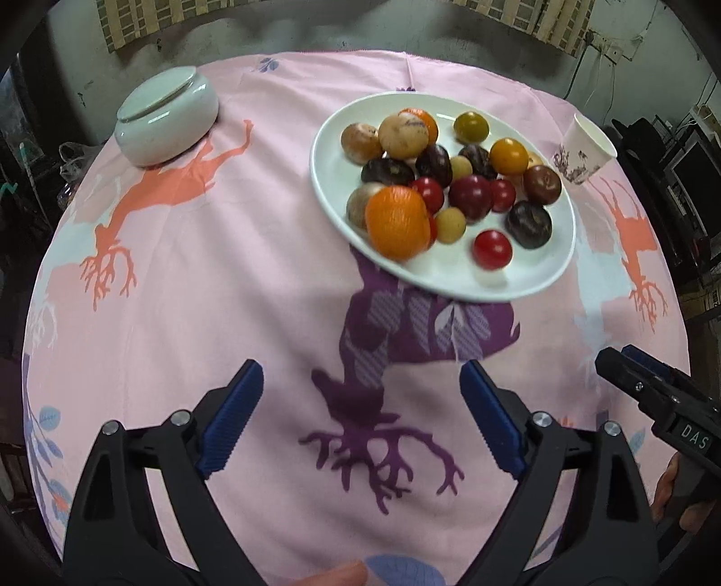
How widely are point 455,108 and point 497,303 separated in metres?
0.23

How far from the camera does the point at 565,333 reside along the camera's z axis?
19.4cm

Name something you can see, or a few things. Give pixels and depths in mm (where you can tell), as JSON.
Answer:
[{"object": "paper cup", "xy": [584, 149]}, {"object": "pale lidded bowl", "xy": [166, 115], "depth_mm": 191}, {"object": "big orange", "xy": [397, 223], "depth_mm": 158}, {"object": "white plate", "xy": [334, 180], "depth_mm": 219}, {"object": "small red tomato", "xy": [492, 249], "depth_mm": 184}]

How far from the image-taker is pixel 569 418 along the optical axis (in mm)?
165

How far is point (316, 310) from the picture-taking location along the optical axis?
7.37 inches

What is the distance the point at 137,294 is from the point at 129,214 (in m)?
0.10

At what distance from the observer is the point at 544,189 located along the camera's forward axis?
195 mm

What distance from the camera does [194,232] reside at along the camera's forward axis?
203 mm

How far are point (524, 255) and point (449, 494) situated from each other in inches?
7.88

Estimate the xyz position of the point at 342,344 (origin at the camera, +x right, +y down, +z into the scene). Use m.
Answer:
(-0.012, 0.038, 0.180)

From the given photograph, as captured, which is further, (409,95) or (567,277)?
(409,95)

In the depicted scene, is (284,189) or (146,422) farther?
(284,189)

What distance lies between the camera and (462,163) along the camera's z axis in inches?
8.44

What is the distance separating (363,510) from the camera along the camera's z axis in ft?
0.45

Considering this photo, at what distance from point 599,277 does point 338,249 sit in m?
0.28

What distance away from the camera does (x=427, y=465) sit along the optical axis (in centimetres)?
15.2

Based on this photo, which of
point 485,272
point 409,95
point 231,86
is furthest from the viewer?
point 231,86

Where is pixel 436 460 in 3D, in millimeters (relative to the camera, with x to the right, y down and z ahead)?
(50, 115, 153)
